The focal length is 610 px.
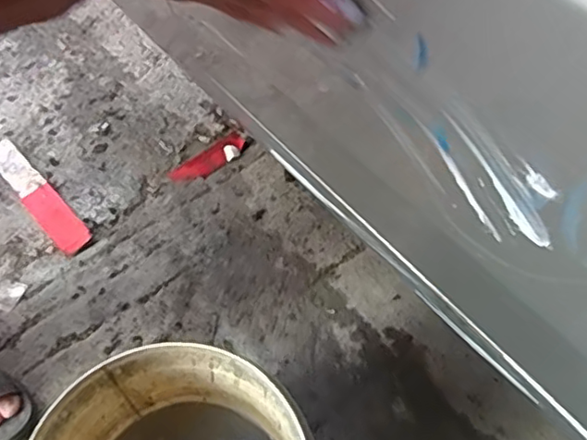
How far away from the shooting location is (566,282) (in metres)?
0.317

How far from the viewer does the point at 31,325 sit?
0.883m

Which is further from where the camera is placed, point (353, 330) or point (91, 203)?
point (91, 203)

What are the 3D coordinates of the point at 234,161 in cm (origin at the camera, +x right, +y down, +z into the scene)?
(-10.3, -10.2, 106.1)

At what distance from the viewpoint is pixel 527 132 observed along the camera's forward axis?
276 millimetres

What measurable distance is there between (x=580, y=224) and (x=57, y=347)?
0.766 meters

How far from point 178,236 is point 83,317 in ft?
0.631

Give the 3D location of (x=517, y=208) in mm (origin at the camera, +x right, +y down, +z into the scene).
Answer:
(114, -6, 313)

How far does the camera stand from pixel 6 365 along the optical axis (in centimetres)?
83.9

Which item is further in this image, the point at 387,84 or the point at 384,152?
the point at 384,152

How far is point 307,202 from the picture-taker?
3.293ft

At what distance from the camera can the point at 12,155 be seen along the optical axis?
1063 millimetres

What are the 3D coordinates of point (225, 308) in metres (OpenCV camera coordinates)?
(-0.101, 0.130, 0.898)

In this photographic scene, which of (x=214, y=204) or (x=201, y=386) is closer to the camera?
(x=201, y=386)

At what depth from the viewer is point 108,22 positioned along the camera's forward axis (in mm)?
1270

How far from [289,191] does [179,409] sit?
1.382ft

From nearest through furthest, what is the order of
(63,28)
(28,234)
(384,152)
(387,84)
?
1. (387,84)
2. (384,152)
3. (28,234)
4. (63,28)

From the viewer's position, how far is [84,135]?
109.1 cm

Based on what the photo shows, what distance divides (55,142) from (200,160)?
0.263m

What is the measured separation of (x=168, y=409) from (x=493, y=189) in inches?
20.84

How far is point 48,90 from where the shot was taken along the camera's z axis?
3.824 feet

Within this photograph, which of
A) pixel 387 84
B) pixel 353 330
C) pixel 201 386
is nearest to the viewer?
pixel 387 84

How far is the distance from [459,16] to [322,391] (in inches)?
25.06
